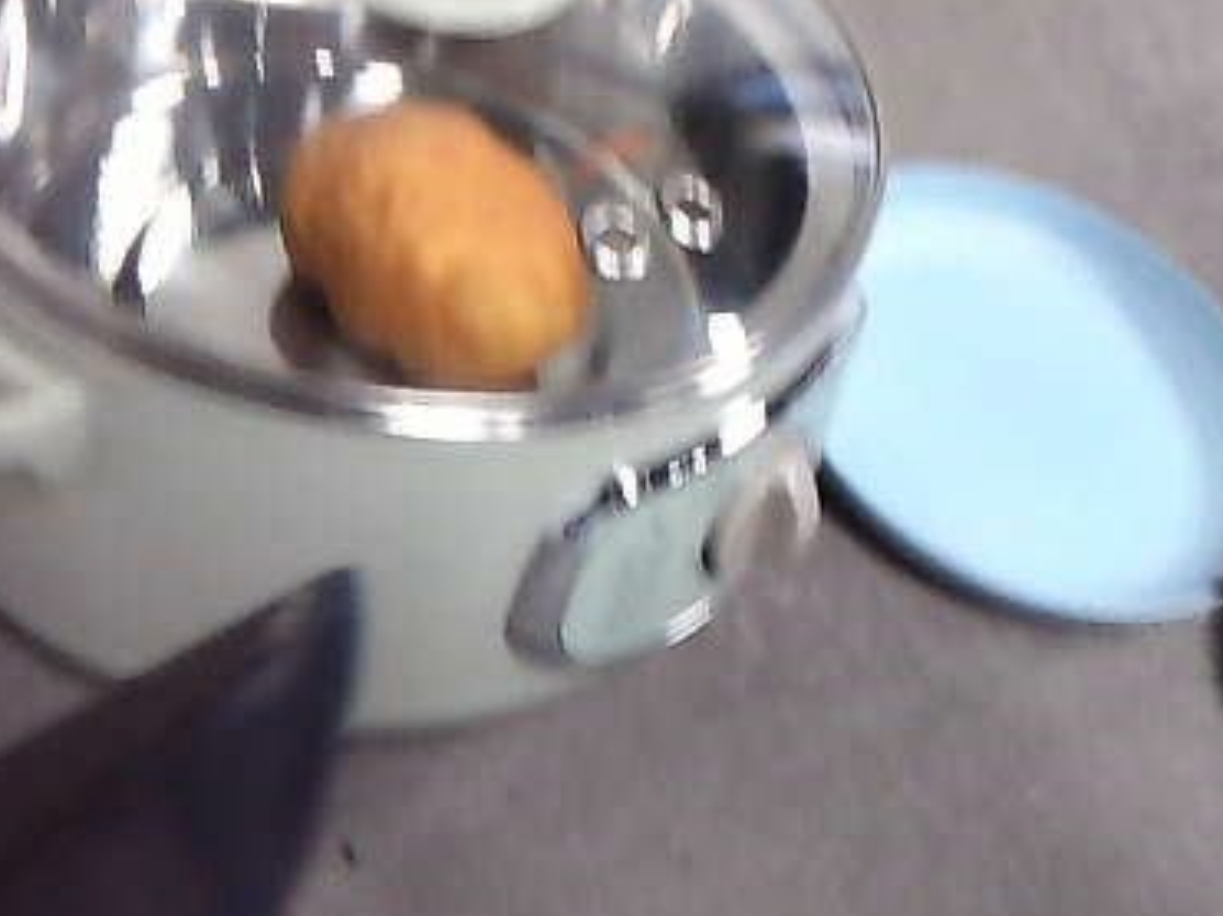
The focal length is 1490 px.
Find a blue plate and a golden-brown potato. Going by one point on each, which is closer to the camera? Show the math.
Blue plate: at (1059, 423), depth ≈ 53.8 cm
Golden-brown potato: at (436, 242), depth ≈ 36.9 cm
Comparison: 36.9 < 53.8
Answer: golden-brown potato
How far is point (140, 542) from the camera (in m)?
0.310
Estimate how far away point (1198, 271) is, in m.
0.636
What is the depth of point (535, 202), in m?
0.392
